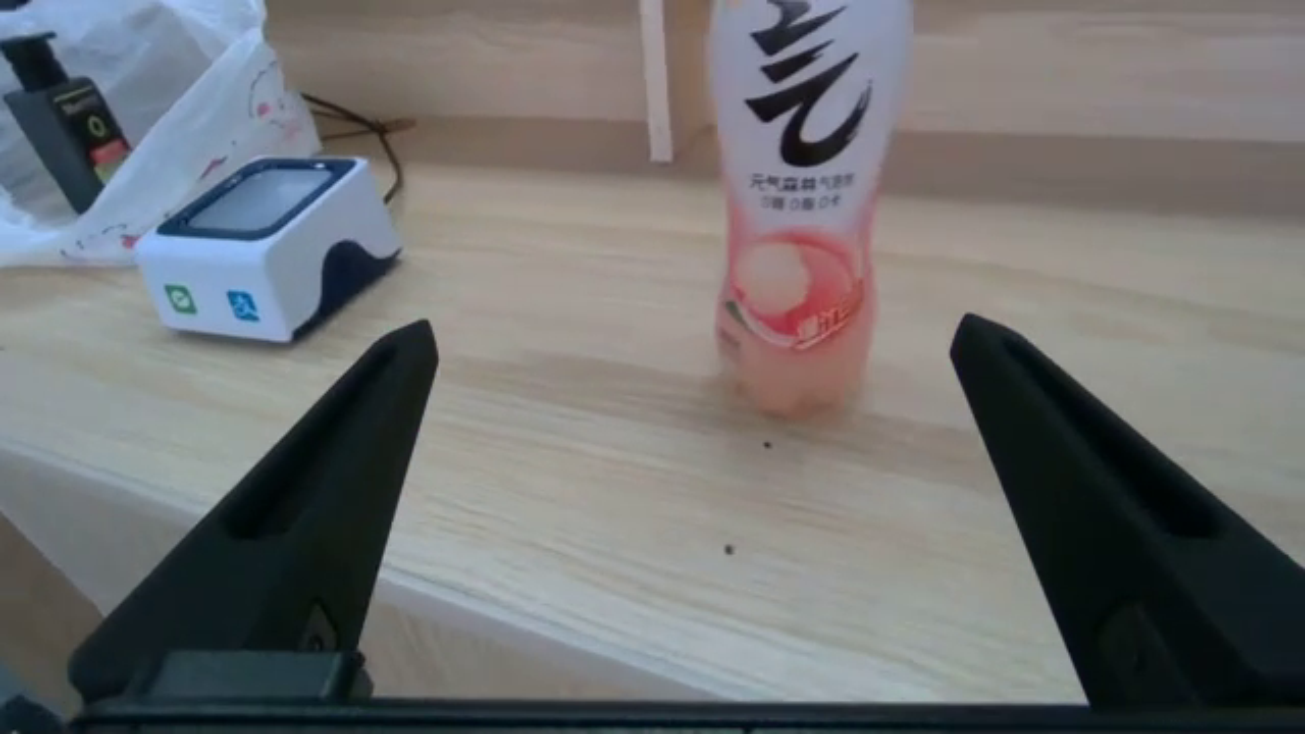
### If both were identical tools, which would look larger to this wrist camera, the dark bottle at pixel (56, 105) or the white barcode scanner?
the white barcode scanner

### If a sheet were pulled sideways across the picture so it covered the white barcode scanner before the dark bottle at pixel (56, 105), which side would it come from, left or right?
right

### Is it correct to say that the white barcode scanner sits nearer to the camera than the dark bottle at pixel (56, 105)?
yes

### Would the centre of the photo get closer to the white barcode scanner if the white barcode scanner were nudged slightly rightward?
yes

